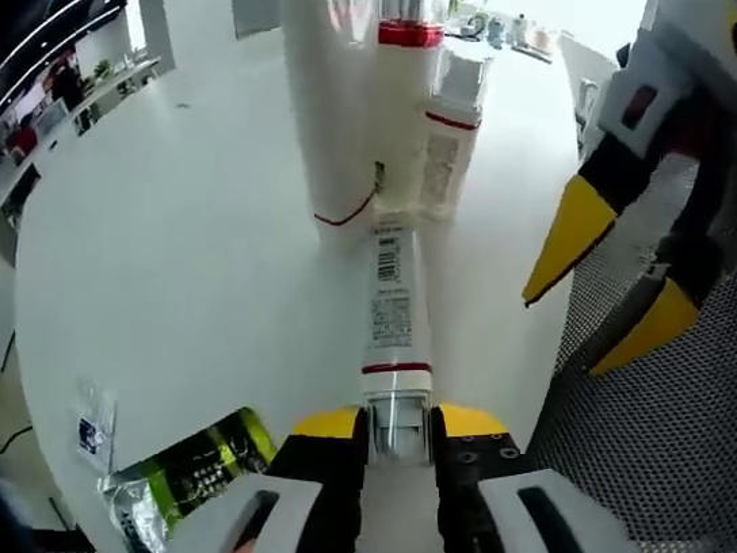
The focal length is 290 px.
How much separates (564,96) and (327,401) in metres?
0.690

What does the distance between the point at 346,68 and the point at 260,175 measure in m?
0.167

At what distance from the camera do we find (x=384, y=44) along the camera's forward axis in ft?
0.339

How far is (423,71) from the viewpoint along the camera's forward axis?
113 mm

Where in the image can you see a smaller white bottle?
(451, 137)

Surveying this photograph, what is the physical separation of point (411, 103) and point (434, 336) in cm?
12.9

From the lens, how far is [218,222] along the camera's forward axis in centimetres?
20.1

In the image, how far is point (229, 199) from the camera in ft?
0.705

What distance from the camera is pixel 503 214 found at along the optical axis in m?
0.206

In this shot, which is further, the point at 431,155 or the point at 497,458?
the point at 431,155

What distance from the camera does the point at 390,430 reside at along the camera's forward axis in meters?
0.102

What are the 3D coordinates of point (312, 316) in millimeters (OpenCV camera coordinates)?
(-32, 23, 161)

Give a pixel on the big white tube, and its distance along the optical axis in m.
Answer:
(336, 83), 0.090 m

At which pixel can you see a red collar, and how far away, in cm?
(411, 34), 9.8 cm

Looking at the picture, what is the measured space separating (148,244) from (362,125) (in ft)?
0.678

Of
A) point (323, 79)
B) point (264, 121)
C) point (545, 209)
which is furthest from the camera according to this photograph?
point (264, 121)

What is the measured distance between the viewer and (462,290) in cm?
17.1

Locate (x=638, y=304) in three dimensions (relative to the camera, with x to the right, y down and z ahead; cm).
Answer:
(10.0, 1.1, 7.0)

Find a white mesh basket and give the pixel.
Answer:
(705,435)

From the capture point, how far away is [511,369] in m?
0.144

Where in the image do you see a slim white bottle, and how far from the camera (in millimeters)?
(392, 311), 126 millimeters

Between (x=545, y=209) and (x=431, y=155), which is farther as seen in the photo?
(x=545, y=209)
